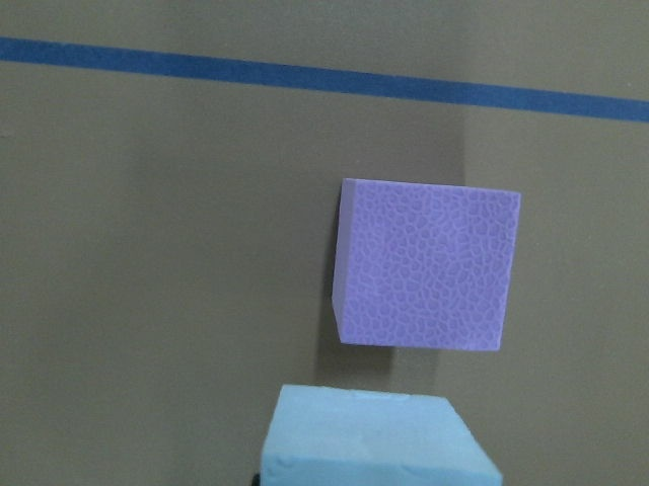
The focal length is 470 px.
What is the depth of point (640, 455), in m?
0.257
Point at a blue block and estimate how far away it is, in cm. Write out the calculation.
Pixel: (376, 440)
Edges: (267, 435), (473, 435)
Span in the image = 473 − 267 = 206 px
Actual span ≈ 5.9 cm
Distance = focal length × actual span ÷ span in the image = 470 × 5.9 ÷ 206 = 13.5 cm
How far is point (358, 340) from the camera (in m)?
0.174
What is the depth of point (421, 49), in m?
0.216
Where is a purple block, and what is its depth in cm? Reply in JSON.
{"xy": [426, 263], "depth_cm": 17.0}
